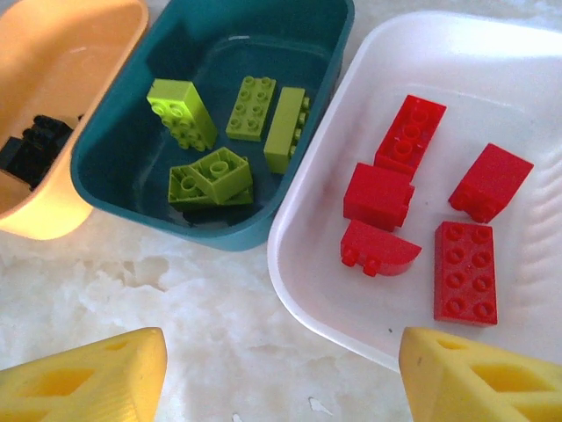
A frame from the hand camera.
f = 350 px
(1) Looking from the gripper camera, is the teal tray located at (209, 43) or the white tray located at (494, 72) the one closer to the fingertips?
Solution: white tray
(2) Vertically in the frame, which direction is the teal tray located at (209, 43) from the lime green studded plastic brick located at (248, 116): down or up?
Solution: up
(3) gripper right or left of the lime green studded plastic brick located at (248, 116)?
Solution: right
